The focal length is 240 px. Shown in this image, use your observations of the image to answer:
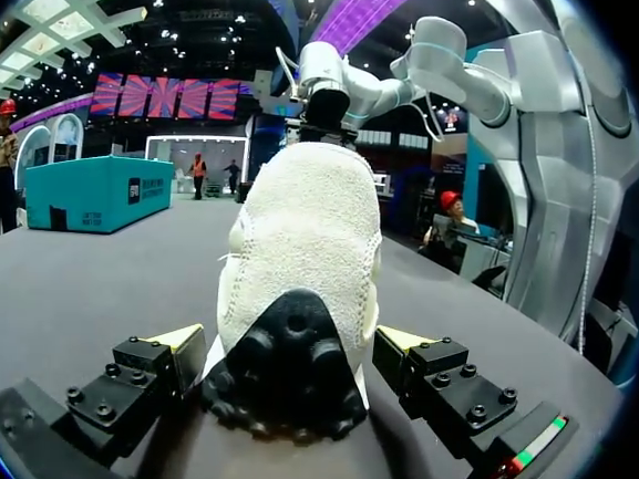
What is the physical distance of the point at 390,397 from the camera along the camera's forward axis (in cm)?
11.1

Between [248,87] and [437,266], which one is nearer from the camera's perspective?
[437,266]

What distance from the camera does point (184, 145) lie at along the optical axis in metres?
4.966

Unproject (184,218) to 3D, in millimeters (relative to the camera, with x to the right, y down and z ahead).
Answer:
(-319, -52, 491)

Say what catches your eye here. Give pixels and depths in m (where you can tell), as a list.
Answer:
- white sneaker [305,236]: 0.083 m
- table [90,269]

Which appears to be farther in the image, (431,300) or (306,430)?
(431,300)

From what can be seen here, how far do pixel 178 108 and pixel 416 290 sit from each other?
20.924 ft

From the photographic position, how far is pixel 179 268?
23.8cm

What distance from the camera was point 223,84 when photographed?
4.742 meters

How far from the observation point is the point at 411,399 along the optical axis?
66 millimetres

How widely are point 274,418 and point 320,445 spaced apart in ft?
0.097

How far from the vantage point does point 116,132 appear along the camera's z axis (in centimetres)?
366.2

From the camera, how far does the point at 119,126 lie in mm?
3665

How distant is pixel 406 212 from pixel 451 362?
215.91 inches

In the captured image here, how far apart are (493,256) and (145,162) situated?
1.349 meters

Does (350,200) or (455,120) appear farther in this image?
(455,120)

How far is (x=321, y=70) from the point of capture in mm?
387

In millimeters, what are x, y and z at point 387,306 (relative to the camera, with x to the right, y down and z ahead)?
(70, 68, 227)
